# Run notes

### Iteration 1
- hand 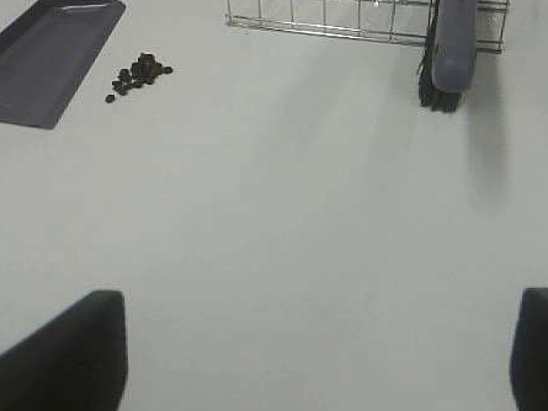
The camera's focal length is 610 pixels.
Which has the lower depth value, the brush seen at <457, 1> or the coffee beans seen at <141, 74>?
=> The brush, it seems.
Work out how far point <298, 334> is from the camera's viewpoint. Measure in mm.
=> Looks like 408 mm.
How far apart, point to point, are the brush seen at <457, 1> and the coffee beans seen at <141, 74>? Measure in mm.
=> Somewhere around 314 mm.

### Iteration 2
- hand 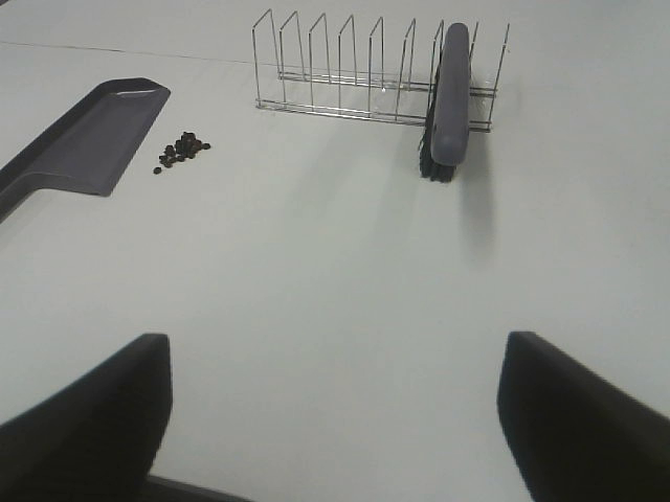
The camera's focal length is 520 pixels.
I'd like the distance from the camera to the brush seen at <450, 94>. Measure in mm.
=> 459 mm or so.

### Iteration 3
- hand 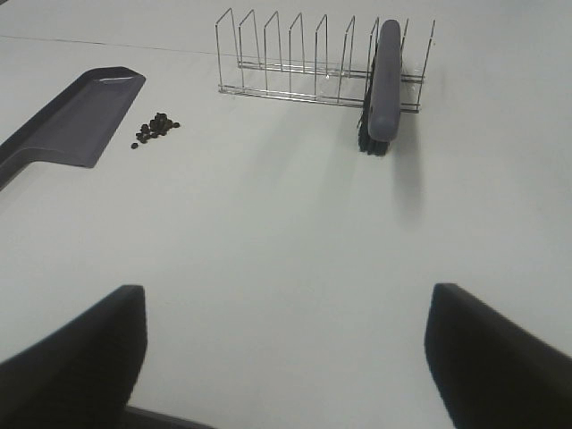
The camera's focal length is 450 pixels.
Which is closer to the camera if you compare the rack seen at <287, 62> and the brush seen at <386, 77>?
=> The brush is in front.
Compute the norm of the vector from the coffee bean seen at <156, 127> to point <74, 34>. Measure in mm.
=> Straight line: 361 mm.

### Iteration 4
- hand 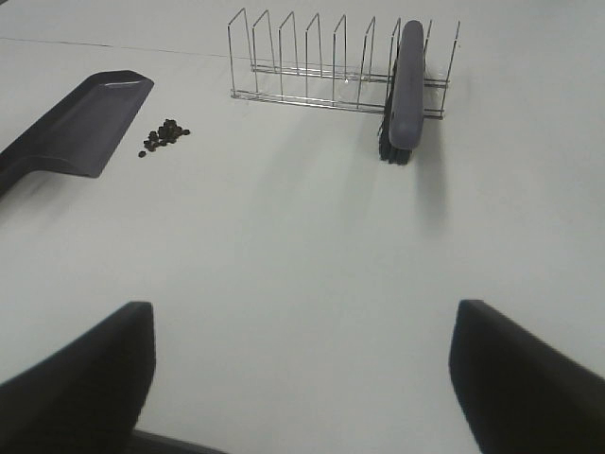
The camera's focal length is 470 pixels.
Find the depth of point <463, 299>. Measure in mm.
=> Estimated at 424 mm.
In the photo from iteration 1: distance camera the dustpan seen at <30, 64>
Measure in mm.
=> The depth is 635 mm.
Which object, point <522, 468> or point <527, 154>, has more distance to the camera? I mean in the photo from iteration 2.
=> Point <527, 154>, by depth.
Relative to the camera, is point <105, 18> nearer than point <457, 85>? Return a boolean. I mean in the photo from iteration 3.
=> False
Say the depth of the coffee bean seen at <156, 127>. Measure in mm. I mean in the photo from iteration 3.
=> 610 mm, roughly.
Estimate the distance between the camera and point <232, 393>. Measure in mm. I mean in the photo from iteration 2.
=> It's 392 mm away.
